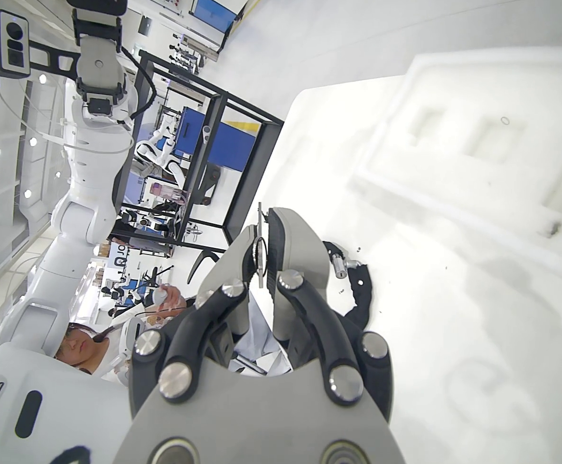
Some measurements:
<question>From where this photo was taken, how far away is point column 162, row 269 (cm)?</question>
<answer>Somewhere near 440.6 centimeters.</answer>
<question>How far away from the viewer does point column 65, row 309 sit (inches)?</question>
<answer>18.3 inches.</answer>
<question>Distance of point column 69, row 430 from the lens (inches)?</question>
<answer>Approximately 11.4 inches.</answer>
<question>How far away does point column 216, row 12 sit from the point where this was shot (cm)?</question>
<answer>467.3 centimeters or so.</answer>
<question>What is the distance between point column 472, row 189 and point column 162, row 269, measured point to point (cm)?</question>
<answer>Straight line: 498.1 centimeters.</answer>
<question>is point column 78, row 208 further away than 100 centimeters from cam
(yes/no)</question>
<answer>no</answer>
